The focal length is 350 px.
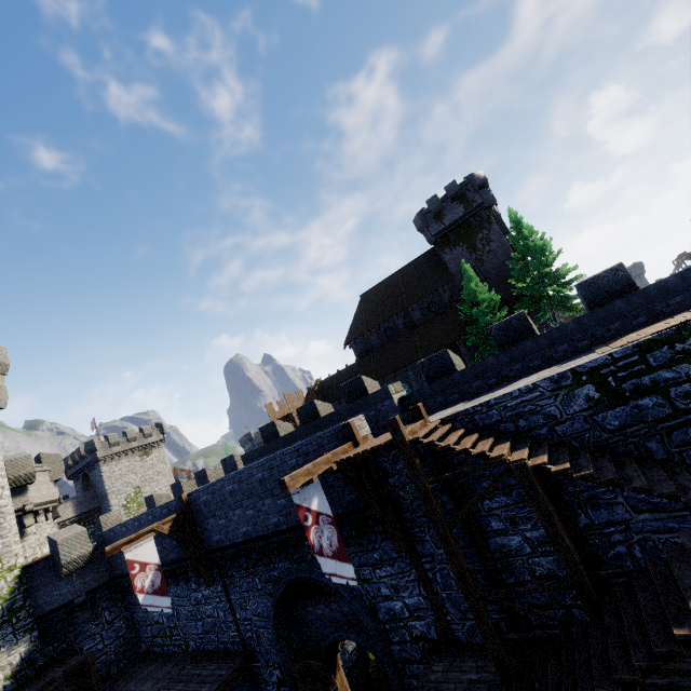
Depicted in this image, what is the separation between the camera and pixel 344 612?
13156 mm

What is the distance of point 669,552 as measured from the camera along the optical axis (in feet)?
19.4

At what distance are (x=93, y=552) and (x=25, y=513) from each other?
22.4 feet

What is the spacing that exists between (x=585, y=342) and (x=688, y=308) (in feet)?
8.27

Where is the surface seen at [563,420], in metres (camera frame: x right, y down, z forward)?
(5.24, 1.81, 8.32)

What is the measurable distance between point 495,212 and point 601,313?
28683mm

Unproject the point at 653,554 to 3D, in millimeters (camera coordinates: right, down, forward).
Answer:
(6733, 4564, 7547)

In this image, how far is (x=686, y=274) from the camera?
9625 mm

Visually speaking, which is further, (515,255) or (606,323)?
(515,255)

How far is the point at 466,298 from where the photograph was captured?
2980 centimetres

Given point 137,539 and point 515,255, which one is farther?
point 515,255

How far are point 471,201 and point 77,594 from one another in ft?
138

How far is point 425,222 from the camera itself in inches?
1464

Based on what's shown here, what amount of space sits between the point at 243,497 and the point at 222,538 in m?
2.45

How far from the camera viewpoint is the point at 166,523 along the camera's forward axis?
14727 millimetres

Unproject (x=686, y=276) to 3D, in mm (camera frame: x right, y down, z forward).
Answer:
(9490, -1910, 9625)

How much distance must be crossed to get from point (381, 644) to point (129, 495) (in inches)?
2113

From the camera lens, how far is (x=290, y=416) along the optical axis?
118 feet

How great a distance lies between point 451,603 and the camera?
995 cm

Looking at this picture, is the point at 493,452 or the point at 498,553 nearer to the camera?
the point at 493,452

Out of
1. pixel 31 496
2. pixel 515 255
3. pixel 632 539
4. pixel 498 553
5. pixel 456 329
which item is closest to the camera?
pixel 632 539

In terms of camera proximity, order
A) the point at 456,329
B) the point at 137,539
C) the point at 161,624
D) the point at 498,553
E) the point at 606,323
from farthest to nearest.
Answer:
the point at 456,329 → the point at 161,624 → the point at 137,539 → the point at 606,323 → the point at 498,553

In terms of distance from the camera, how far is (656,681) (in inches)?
266
